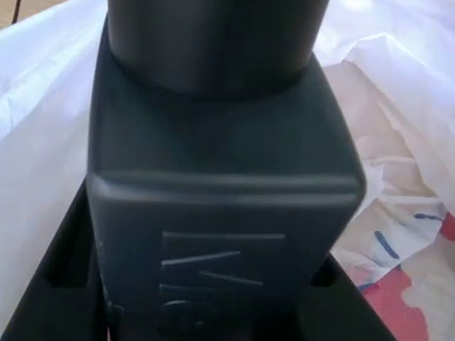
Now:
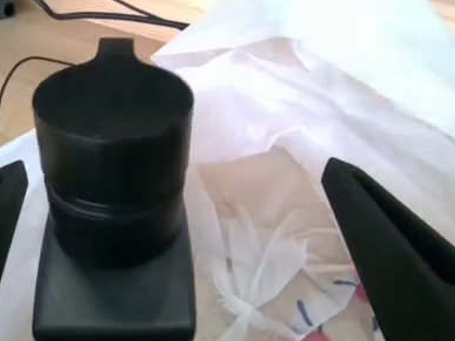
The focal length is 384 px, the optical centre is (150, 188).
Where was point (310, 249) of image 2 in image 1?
[386, 177]
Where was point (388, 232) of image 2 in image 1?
on the gripper
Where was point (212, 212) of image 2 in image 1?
hidden
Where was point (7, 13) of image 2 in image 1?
out of view
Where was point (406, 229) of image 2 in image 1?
on the gripper
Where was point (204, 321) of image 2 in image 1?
hidden
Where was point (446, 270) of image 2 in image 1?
on the gripper
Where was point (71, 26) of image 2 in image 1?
out of view
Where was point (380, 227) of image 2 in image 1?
on the gripper
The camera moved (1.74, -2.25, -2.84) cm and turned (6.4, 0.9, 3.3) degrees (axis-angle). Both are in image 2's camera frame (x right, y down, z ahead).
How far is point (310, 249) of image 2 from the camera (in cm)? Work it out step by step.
In image 1: (386, 177)
Lens distortion: small
Without the rotation = (386, 177) rotated by (-6.4, -0.9, -3.3) degrees = (378, 207)
Shift in x = 378 − 310 = 68 px
Pixels from centre = 378 − 150 = 228 px
Depth = (focal length × move right − pixels from centre × move ahead) / shift = (384 × 1.74 − 228 × (-2.84)) / 68 = (668.16 − (-647.52)) / 68 = 1315.68 / 68 = 19.3 cm
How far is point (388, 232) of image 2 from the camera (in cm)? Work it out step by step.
In image 1: it moves with the camera, so can't triangulate
Depth by eye ≈ 9.0 cm
